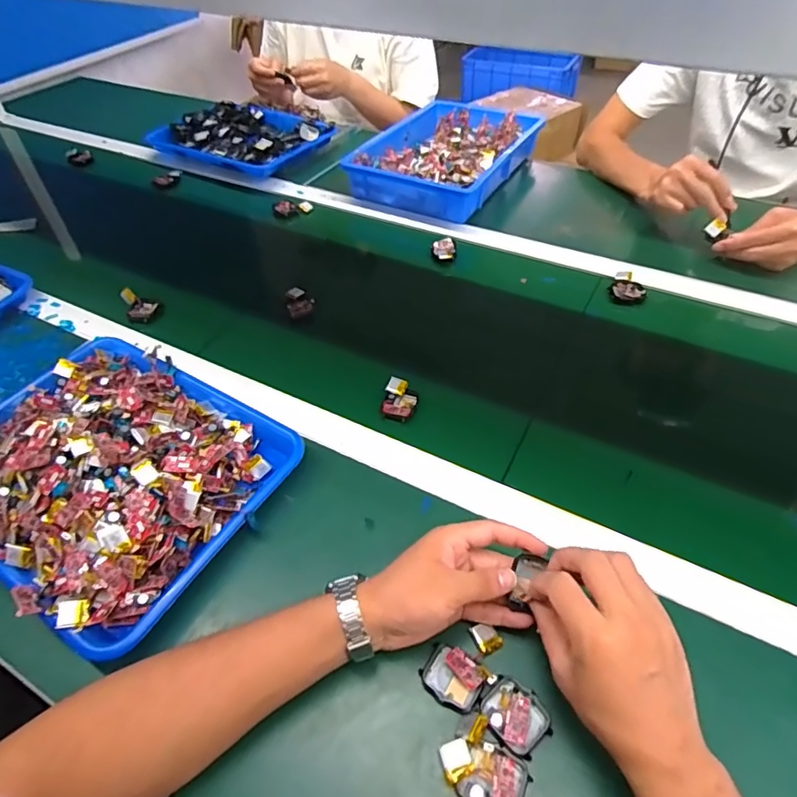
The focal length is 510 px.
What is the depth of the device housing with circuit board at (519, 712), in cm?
37.3
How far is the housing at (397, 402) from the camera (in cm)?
58.0
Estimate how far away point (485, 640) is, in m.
0.406
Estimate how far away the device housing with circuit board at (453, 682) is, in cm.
39.0
